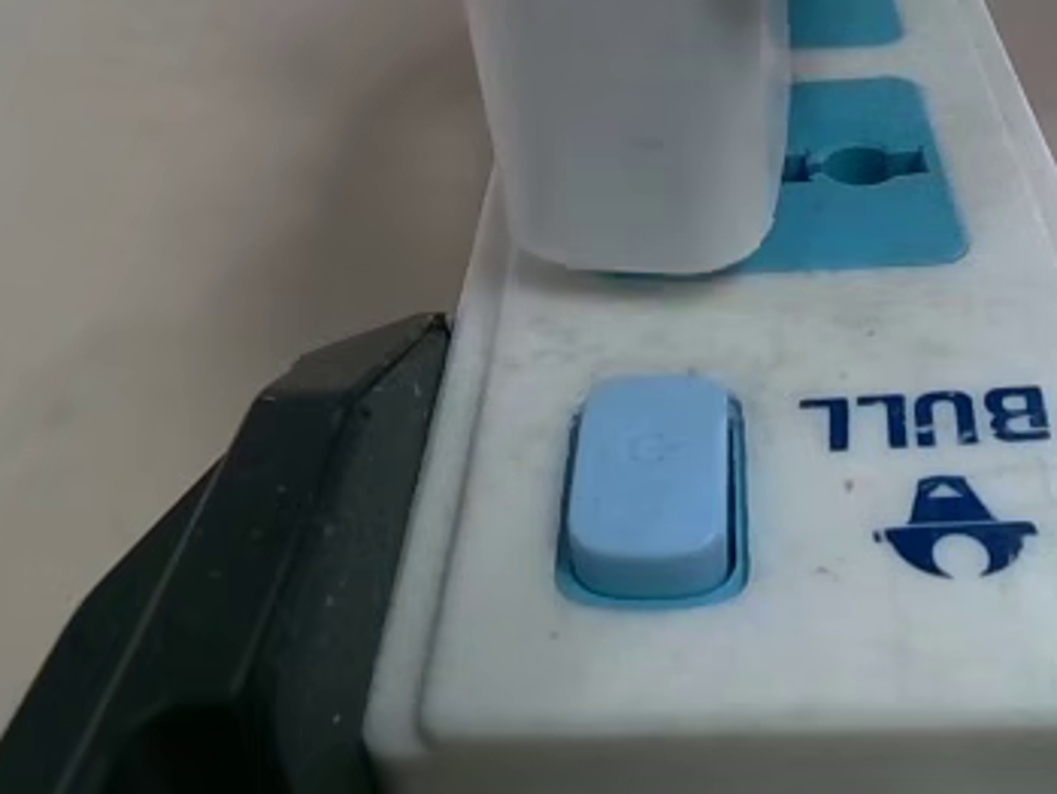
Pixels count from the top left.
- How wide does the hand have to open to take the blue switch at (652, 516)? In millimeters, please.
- 12 millimeters
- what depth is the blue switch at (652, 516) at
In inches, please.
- 3.1 inches
